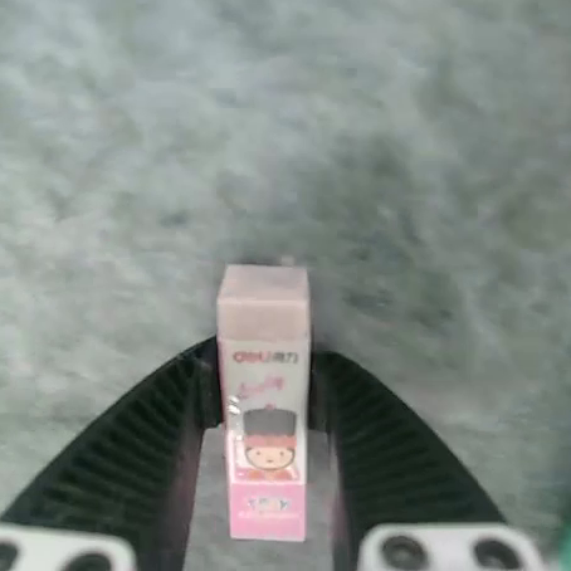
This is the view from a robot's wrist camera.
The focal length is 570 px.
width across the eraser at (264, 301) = 1.7 centimetres
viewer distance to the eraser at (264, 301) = 11.3 centimetres
